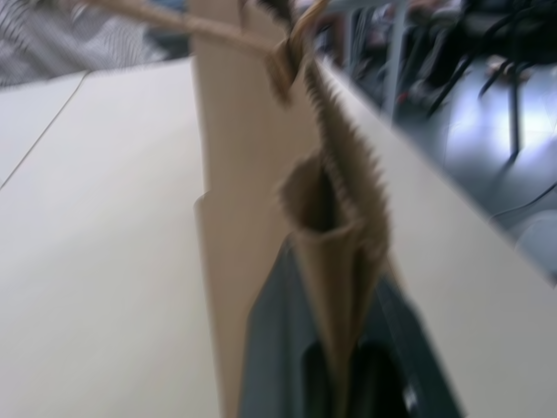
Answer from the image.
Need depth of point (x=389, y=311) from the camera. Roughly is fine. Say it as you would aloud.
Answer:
Seven centimetres
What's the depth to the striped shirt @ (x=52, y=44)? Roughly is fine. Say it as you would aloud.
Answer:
Eighty-five centimetres
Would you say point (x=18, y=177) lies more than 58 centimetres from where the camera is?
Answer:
No
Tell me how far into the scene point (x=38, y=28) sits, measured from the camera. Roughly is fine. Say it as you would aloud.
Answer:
Eighty-three centimetres
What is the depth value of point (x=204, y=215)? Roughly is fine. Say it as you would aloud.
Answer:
Twenty-six centimetres
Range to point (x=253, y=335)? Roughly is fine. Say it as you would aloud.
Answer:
Seven centimetres
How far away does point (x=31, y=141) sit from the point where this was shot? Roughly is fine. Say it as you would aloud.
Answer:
Forty-one centimetres
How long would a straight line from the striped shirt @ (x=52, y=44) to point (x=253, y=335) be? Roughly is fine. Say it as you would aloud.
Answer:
One hundred five centimetres
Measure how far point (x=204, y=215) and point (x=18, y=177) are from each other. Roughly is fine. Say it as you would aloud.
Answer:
Twenty-three centimetres
